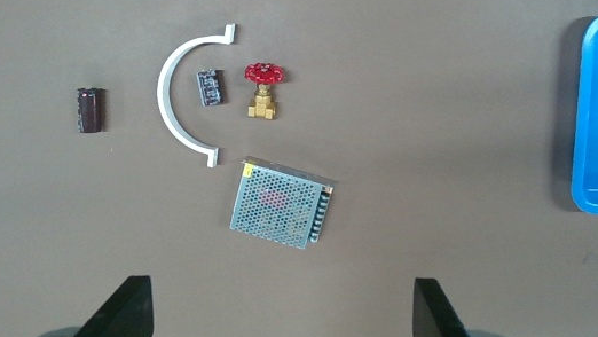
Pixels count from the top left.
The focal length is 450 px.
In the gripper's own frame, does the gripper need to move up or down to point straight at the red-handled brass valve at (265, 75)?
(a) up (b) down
a
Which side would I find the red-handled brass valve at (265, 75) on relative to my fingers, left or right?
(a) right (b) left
b
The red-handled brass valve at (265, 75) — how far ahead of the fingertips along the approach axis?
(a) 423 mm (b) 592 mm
a
